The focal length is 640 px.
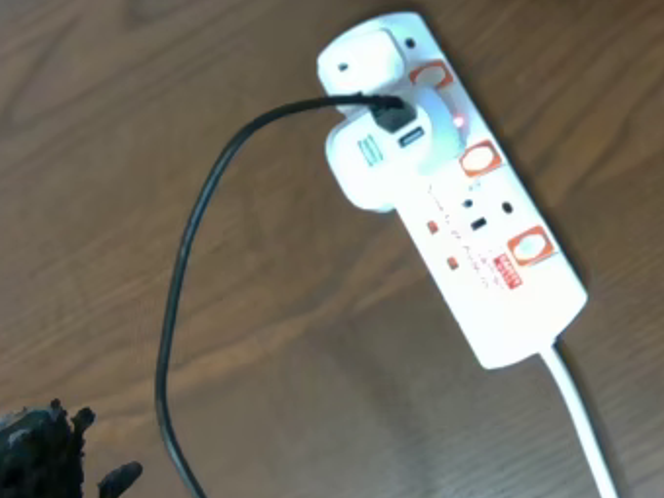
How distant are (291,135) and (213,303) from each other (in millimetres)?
120

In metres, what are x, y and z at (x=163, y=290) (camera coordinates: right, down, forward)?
(-0.112, 0.027, 0.434)

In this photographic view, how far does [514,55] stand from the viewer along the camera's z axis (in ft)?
1.19

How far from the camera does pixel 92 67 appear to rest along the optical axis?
46.6cm

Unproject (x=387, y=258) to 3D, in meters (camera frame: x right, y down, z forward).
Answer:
(0.034, 0.005, 0.382)

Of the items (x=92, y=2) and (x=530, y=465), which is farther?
(x=92, y=2)

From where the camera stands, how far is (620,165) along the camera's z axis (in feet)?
1.11

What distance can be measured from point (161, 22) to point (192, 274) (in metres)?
0.18

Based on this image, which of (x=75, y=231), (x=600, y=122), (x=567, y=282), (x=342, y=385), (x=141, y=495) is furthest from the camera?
(x=75, y=231)

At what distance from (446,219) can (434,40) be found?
0.12m

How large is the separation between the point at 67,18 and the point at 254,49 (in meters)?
0.16

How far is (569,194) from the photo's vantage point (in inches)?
13.63

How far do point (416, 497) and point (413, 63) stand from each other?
24.7 centimetres

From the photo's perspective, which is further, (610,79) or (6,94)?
(6,94)

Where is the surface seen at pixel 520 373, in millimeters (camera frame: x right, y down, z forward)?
(105, 69, 351)

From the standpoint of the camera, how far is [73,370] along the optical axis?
1.492ft

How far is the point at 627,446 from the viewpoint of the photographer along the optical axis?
0.33 meters

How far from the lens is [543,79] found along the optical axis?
356mm

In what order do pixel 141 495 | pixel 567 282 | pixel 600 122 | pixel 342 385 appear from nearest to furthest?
pixel 567 282, pixel 600 122, pixel 342 385, pixel 141 495

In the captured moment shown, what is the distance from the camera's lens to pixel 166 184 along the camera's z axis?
0.44 meters

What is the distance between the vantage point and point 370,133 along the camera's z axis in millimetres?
332

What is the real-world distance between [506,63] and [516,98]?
0.02 m
